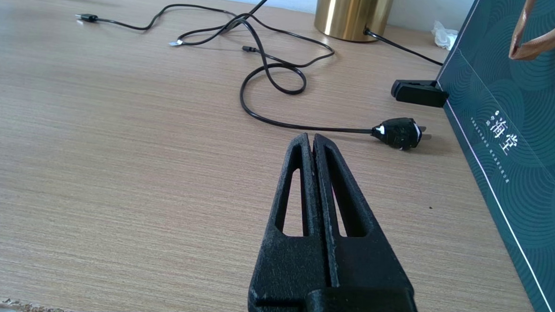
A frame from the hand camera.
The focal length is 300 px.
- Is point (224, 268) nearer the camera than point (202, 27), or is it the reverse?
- point (224, 268)
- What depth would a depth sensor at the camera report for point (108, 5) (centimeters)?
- roughly 50.9 centimetres
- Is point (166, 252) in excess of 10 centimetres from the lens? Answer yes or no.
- yes
